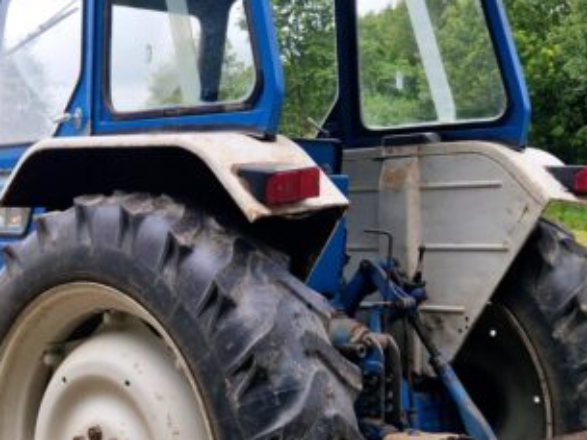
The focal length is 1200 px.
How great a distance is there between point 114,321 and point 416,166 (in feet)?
3.89

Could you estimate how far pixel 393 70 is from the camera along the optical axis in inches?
174

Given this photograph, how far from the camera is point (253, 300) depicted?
2.76 meters

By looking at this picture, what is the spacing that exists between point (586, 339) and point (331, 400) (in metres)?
1.24

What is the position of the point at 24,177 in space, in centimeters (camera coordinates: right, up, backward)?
(-79, 12, -348)

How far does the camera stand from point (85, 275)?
10.0 feet

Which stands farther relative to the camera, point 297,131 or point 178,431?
point 297,131

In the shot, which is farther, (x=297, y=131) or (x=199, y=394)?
(x=297, y=131)

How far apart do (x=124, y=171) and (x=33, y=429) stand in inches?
31.2

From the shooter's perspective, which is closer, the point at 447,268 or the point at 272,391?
the point at 272,391

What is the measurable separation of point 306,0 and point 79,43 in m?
0.94

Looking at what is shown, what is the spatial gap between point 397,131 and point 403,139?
0.60 feet

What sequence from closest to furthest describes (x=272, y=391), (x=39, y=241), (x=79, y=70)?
(x=272, y=391) → (x=39, y=241) → (x=79, y=70)

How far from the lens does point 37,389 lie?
344cm

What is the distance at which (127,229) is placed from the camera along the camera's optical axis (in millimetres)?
2959

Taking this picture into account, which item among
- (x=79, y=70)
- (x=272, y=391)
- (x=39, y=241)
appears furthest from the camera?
(x=79, y=70)

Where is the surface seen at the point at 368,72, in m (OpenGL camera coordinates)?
(0.27, 0.54, -4.47)

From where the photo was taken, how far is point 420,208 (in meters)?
3.94

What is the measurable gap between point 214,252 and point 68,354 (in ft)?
2.45

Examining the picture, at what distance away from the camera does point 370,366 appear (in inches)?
138

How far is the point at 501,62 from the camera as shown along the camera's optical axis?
4.26 meters

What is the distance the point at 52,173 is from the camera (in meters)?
3.50

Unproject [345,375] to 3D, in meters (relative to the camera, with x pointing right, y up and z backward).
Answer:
(0.12, -0.36, -2.76)
